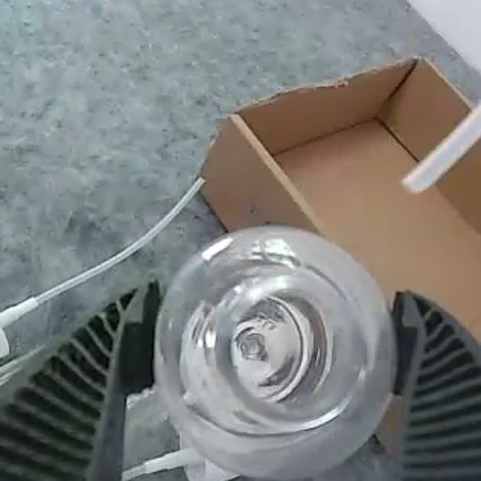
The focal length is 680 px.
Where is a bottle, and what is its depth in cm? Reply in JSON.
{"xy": [276, 356], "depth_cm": 12.3}
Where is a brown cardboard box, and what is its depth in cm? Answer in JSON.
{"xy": [317, 159], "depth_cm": 45.0}
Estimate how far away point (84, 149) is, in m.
0.37
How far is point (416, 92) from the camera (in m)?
0.47
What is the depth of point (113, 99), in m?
0.40
